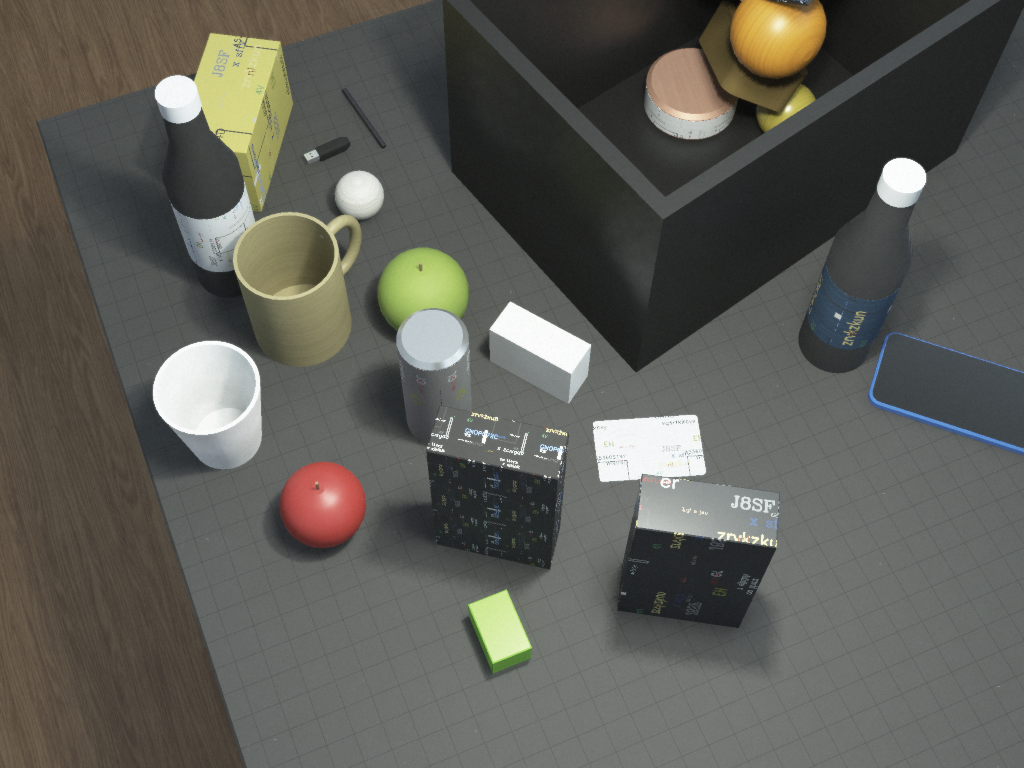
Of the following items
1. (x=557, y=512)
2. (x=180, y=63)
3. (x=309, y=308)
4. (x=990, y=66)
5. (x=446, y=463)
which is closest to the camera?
(x=446, y=463)

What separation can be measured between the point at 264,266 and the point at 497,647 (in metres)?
0.371

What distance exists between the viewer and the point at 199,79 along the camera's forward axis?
118.0cm

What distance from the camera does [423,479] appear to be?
43.14 inches

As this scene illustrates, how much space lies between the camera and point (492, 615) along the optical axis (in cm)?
101.5

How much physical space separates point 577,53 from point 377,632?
529 millimetres

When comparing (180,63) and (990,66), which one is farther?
(180,63)

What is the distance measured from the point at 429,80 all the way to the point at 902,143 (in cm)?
43.7

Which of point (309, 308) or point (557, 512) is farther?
point (309, 308)

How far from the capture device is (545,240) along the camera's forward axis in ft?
3.762

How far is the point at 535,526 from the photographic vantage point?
99.1cm

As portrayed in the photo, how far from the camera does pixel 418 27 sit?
1.322 m

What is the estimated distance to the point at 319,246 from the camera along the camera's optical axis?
3.665ft

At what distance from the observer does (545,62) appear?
1.180 meters

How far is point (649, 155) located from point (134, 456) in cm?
92.1

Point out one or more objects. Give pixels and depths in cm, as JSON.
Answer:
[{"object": "box", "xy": [496, 485], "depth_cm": 94.3}, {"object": "can", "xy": [687, 96], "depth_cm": 123.5}]

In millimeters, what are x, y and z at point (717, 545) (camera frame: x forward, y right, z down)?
(905, 135, 106)

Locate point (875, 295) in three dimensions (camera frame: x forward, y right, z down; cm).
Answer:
(103.7, 27.4, -6.7)
